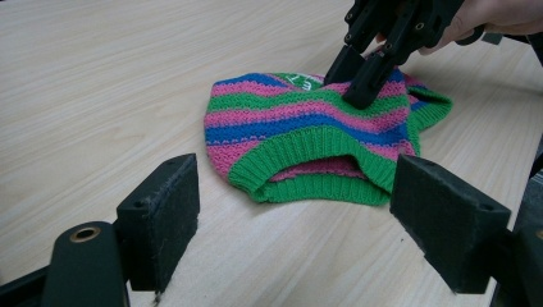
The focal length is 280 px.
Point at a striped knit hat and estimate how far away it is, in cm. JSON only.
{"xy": [300, 147], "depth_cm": 18.5}
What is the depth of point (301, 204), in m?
0.18
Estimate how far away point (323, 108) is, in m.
0.20
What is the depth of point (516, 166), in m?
0.22
